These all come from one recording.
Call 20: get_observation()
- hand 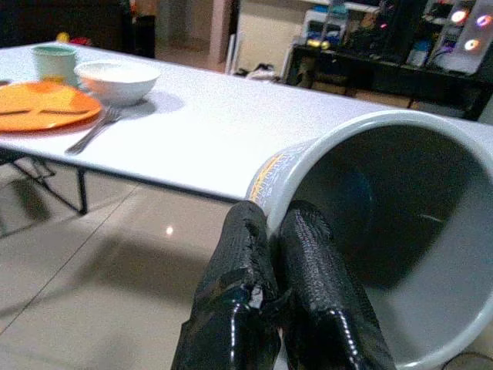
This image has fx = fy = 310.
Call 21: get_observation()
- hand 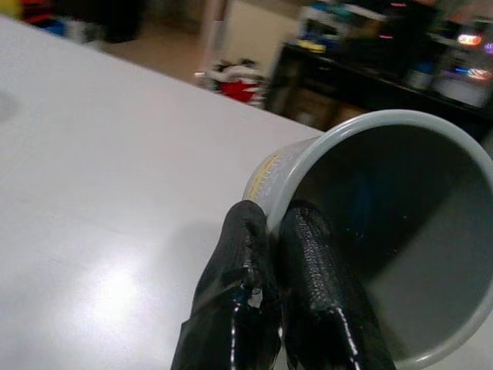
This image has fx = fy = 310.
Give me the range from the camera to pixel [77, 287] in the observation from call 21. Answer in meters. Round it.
about 0.23 metres
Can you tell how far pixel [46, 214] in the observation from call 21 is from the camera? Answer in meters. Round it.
about 0.27 metres
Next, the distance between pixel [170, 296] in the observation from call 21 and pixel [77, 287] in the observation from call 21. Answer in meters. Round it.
about 0.07 metres
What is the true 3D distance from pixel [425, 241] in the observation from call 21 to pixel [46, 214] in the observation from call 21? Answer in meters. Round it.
about 0.29 metres
